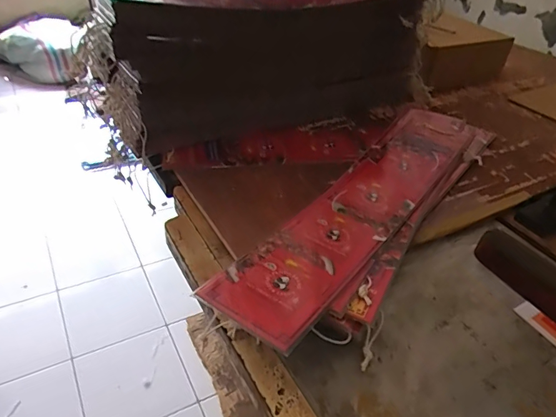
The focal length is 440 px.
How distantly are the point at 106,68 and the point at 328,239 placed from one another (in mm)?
448

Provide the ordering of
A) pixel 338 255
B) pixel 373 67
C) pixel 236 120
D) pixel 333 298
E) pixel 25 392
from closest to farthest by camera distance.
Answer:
pixel 333 298 < pixel 338 255 < pixel 236 120 < pixel 373 67 < pixel 25 392

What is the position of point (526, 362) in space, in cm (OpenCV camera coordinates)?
(25.7, 15.9, 45.3)

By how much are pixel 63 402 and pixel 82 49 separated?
1.08m

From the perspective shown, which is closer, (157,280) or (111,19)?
(111,19)

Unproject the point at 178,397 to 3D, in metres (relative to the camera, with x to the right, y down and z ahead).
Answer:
(-0.301, 0.572, 1.324)

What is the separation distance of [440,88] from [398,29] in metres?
0.23

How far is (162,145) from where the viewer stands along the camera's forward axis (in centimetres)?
66.3

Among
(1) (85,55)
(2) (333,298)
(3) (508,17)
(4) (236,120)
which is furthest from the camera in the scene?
(3) (508,17)

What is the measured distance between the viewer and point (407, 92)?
0.94 m

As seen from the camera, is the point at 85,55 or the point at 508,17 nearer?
the point at 85,55

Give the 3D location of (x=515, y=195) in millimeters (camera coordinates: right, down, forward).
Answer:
(369, -21, 681)

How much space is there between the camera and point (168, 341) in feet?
4.81

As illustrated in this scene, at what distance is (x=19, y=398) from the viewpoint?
4.210 ft

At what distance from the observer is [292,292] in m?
0.43

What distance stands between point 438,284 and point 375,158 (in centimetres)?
23.2

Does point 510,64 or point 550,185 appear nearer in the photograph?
point 550,185

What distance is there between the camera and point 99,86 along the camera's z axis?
80.8 cm

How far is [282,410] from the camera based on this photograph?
0.39 metres

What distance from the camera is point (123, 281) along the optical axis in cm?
167.9

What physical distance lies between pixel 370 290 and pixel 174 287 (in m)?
1.29

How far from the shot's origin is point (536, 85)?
42.98 inches

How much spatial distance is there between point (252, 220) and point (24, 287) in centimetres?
139.6
